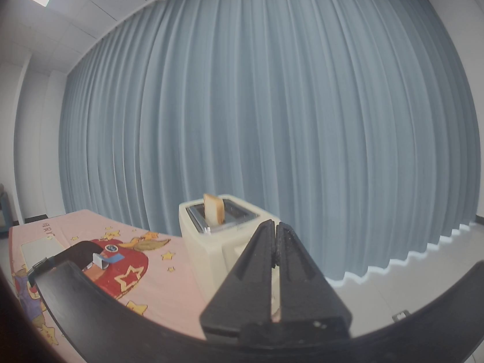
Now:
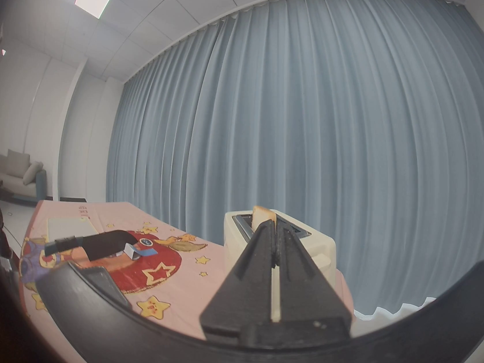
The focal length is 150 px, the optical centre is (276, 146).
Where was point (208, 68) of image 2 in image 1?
[154, 50]
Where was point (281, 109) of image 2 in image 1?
[232, 91]
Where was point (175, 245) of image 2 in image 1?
[140, 245]
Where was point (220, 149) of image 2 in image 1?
[171, 137]
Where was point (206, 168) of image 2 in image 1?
[159, 160]
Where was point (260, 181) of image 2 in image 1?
[215, 167]
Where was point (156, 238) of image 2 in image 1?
[120, 242]
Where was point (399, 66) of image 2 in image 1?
[352, 49]
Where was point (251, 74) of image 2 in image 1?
[199, 54]
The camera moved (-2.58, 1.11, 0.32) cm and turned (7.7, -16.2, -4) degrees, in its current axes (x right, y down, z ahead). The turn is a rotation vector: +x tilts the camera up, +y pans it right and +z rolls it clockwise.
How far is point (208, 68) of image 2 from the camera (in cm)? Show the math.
In image 1: (154, 50)
Lens distortion: too large to triangulate
Depth ~ 129.3 cm
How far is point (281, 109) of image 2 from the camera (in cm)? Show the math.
In image 1: (232, 91)
Lens distortion: small
Corrected for the turn = (232, 91) rotated by (-7.7, 16.2, 4) degrees = (279, 113)
Shift in y = 113 - 109 = 4 px, too small to triangulate
Depth ~ 94.6 cm
